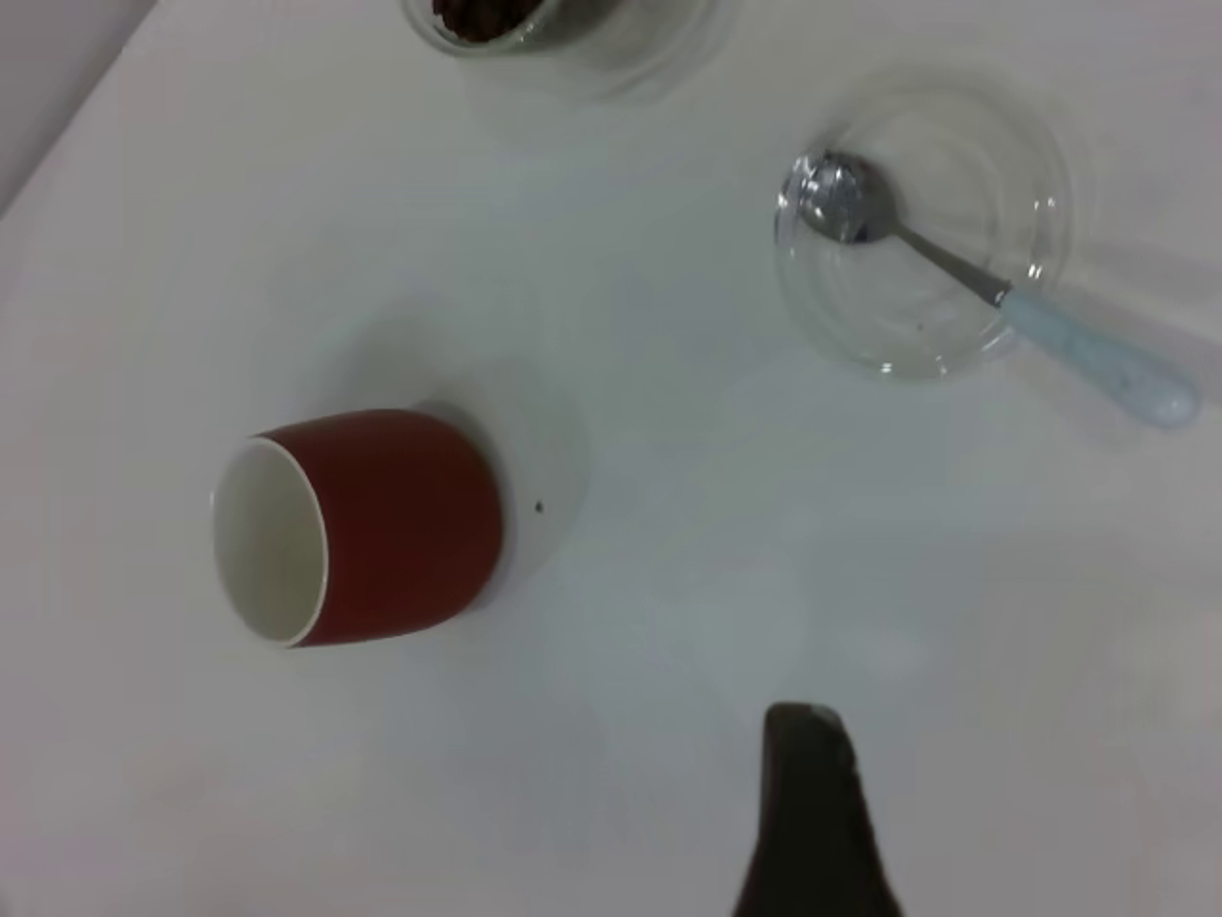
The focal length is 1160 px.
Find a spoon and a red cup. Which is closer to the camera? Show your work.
Spoon: pixel (846, 201), depth ≈ 35.9 cm
Red cup: pixel (358, 526), depth ≈ 42.1 cm
Comparison: 35.9 < 42.1
Closer: spoon
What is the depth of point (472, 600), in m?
0.488
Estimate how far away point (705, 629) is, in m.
0.419
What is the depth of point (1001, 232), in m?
0.334
